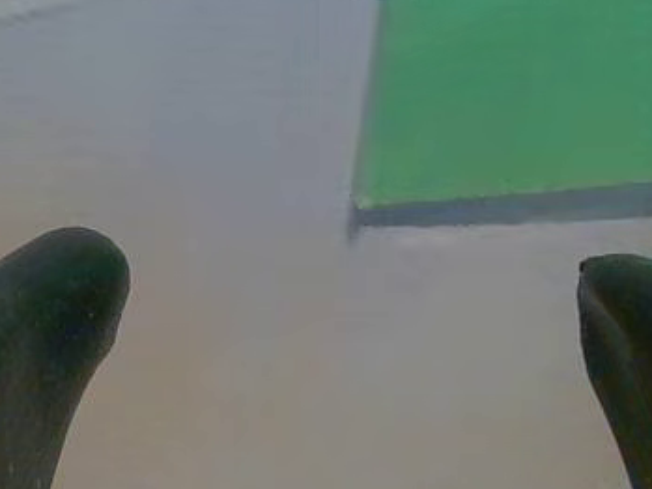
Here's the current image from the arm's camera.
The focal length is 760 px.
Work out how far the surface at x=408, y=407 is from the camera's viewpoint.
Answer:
Depth: 37.6 centimetres.
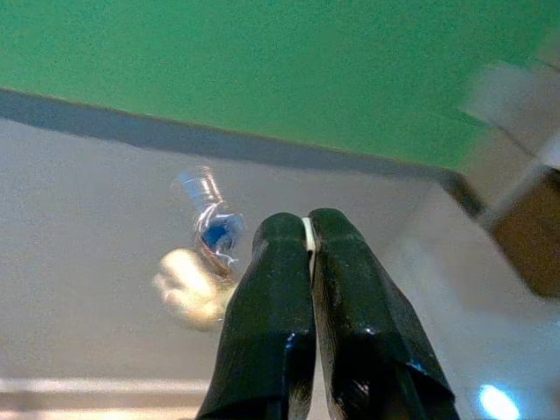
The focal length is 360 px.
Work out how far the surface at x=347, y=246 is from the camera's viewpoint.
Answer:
Depth: 7.4 centimetres.
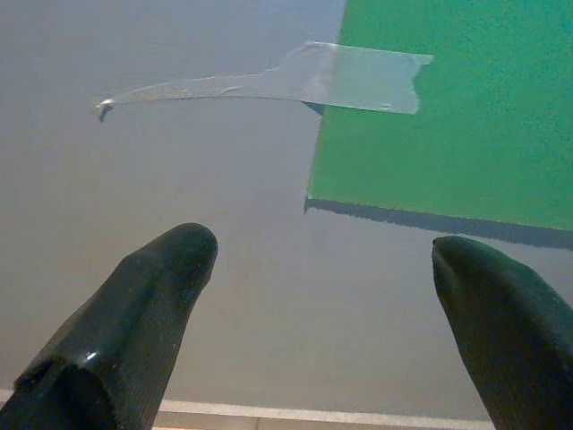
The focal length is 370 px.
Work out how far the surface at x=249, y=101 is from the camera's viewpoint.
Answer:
Depth: 28.6 centimetres.
